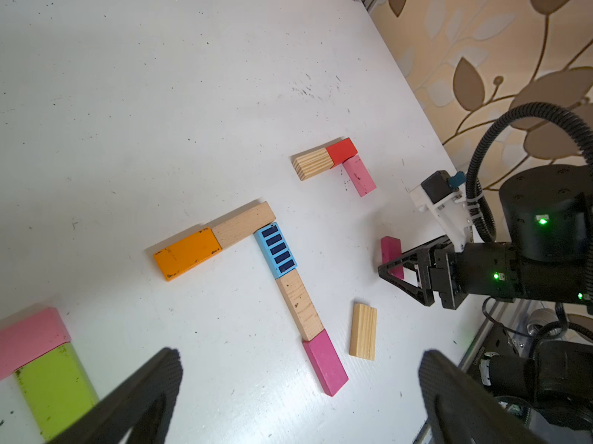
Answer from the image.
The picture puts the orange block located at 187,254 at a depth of 24.9 cm.
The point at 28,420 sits 18.4 cm from the camera.
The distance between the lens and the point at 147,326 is 22.9 cm.
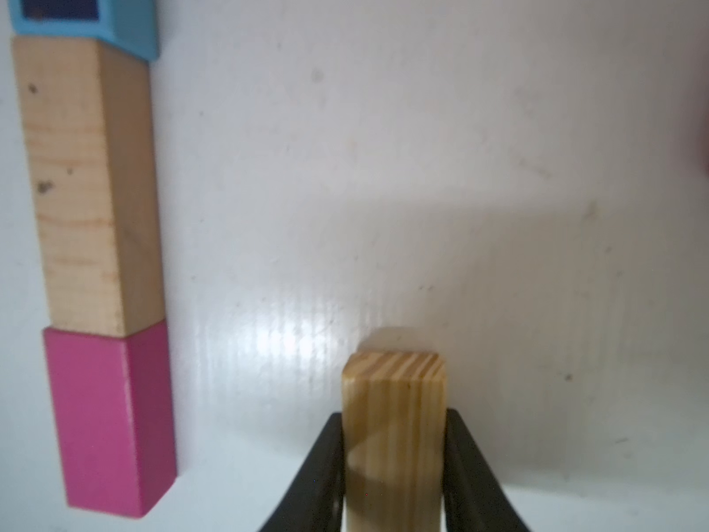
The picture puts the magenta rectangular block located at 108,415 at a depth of 10.8 cm.
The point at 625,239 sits 8.0 cm from the camera.
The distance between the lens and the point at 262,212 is 9.8 cm.
